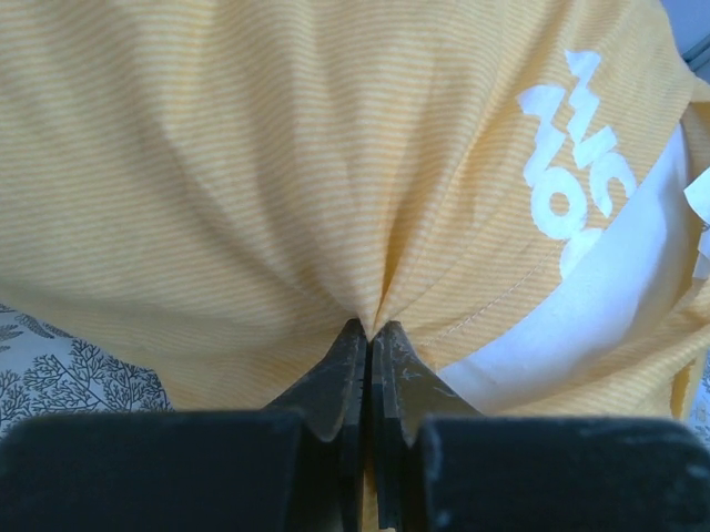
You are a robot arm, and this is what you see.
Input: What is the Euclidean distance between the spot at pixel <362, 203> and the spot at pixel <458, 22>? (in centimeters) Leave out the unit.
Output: 6.2
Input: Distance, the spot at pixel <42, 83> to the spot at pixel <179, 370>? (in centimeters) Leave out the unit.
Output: 9.5
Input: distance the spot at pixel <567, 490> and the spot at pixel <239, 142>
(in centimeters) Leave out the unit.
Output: 11.8
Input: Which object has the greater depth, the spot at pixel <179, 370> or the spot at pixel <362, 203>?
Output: spot at pixel <179, 370>
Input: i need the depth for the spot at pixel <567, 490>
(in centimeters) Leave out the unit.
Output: 2.9
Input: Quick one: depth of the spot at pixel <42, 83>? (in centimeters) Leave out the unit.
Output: 12.5
